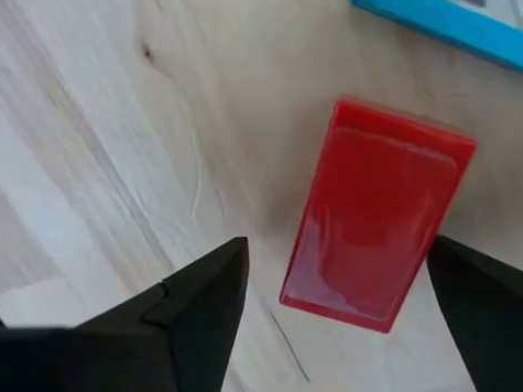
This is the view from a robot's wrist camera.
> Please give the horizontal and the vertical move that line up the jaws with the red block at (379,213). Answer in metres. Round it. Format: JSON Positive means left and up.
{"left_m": -0.01, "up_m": 0.02}
